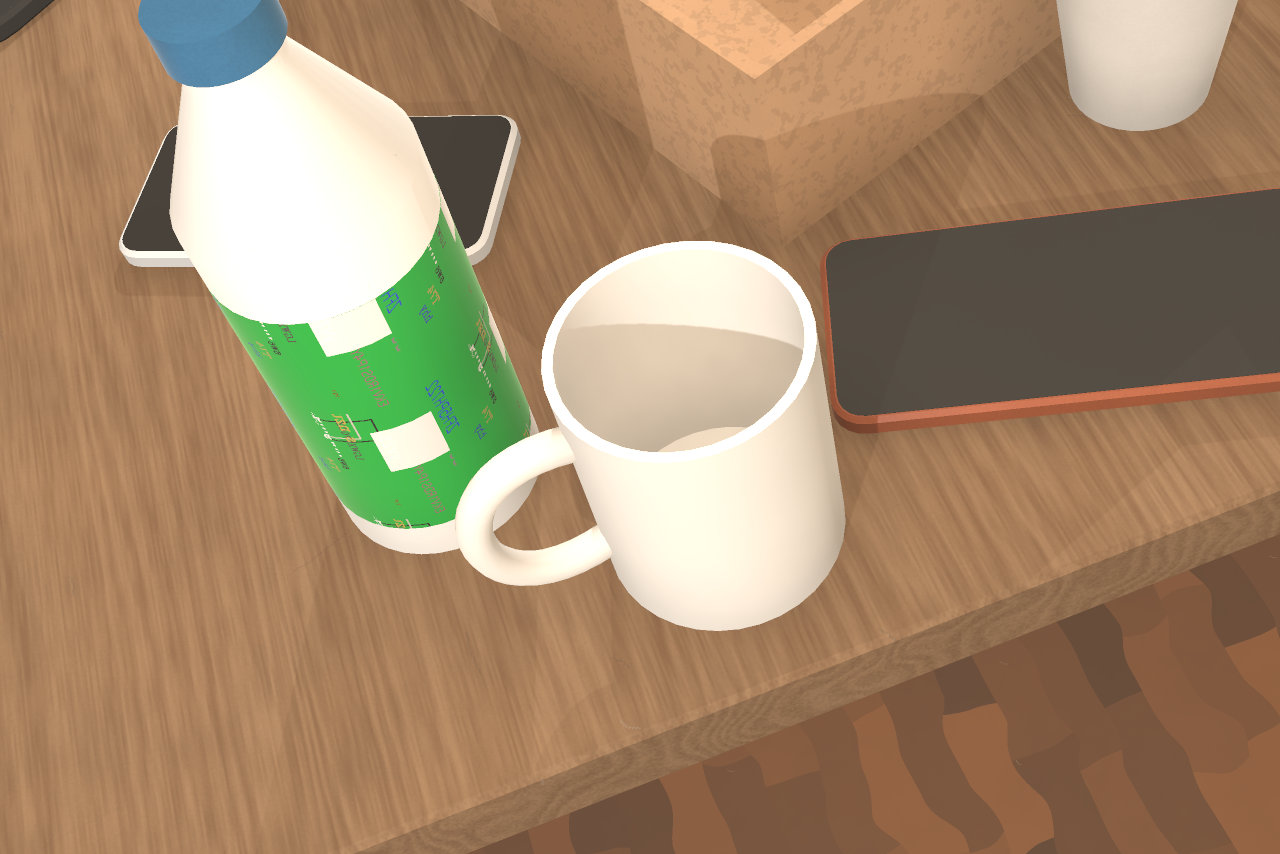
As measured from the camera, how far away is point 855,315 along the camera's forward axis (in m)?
0.507

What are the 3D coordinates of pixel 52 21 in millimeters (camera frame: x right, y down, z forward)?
(-247, -170, 686)

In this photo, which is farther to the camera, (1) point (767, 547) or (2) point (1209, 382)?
(2) point (1209, 382)

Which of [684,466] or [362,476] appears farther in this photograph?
[362,476]

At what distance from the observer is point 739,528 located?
0.420 m

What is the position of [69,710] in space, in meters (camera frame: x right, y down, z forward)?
(-0.170, 0.085, 0.487)

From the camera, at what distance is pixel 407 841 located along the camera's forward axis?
0.451 metres

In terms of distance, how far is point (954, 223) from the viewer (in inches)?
20.95

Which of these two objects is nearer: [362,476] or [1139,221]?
[362,476]

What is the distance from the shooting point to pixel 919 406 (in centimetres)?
48.4

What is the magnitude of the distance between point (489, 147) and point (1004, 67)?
0.596ft

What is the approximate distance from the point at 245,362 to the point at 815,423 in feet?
0.746

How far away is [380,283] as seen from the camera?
404 millimetres

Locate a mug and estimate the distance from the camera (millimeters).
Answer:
(676, 388), 479 millimeters

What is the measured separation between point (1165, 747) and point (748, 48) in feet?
2.863

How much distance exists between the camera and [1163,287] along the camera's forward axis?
0.492m

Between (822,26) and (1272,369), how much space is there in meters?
0.165

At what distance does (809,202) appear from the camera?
534 millimetres
